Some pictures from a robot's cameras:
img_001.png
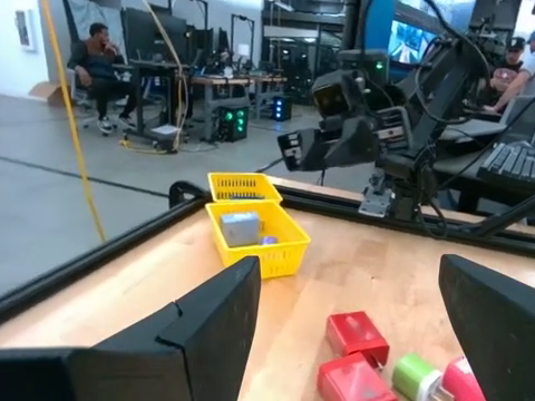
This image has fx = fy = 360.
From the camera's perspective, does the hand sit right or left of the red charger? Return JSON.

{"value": "left"}

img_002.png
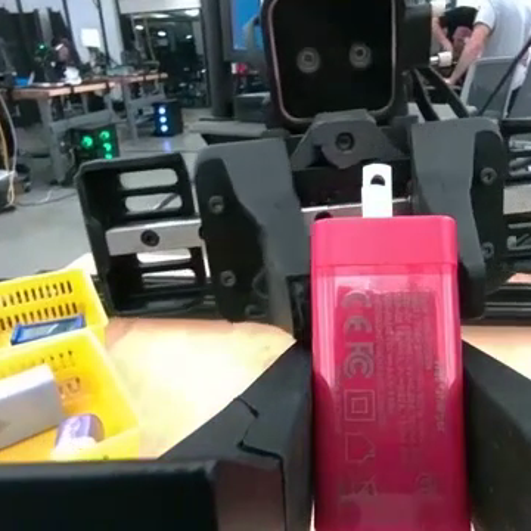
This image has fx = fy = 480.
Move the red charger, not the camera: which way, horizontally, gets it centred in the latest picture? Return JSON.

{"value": "left"}

